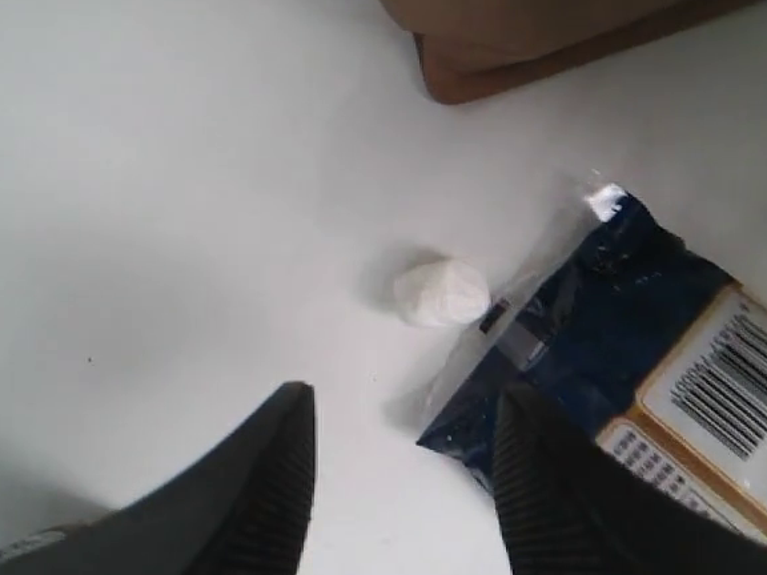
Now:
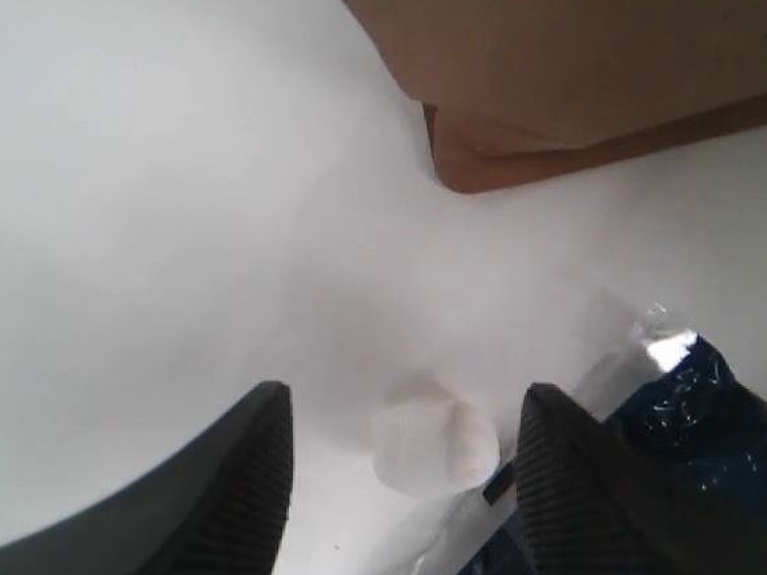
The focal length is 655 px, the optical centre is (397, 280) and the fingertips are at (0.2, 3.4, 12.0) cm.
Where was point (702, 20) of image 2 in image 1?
out of view
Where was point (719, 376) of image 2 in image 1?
[644, 222]
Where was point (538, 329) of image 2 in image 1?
[511, 199]
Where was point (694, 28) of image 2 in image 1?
out of view
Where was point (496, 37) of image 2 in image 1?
out of view
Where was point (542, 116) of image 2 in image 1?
[503, 34]
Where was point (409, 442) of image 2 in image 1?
[422, 293]
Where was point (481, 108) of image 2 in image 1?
[458, 32]
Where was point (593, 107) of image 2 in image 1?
[540, 24]
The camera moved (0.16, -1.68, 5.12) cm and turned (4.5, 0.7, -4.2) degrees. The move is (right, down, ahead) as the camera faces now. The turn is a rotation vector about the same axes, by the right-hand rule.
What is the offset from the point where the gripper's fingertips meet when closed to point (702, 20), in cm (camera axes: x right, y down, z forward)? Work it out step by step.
In image 1: out of view, so can't triangulate
Depth by eye ≈ 11.2 cm
Right of the camera = (x − centre x) × depth ÷ focal length = (702 − 397) × 11.2 ÷ 655 = 5.2 cm
Down from the camera = (y − centre y) × depth ÷ focal length = (20 − 280) × 11.2 ÷ 655 = -4.4 cm
From the fingertips = (right, down, depth) − fingertips = (5.2, -4.4, 11.2) − (0.2, 3.4, 12.0) = (5.0, -7.8, -0.8) cm
Between the fingers? no
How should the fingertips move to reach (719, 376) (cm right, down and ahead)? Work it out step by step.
In image 1: (644, 222)
Lens distortion: small
With the camera's turn undone = (644, 222) rotated by (-4.5, -0.7, 4.2) degrees = (636, 291)
Parallax in y = 291 − 376 = -85 px
Pixels from centre = 291 − 280 = 11 px
Depth = (focal length × move down − pixels from centre × move ahead) ÷ parallax = (655 × (-1.68) − 11 × 5.12) ÷ (-85) = (-1100.4 − 56.32) ÷ (-85) = -1156.72 ÷ (-85) = 13.6 cm
Right of the camera = (x − centre x) × depth ÷ focal length = (719 − 397) × 13.6 ÷ 655 = 6.7 cm
Down from the camera = (y − centre y) × depth ÷ focal length = (376 − 280) × 13.6 ÷ 655 = 2.0 cm
From the fingertips = (right, down, depth) − fingertips = (6.7, 2.0, 13.6) − (0.2, 3.4, 12.0) = (6.5, -1.4, 1.6) cm
Between the fingers? no
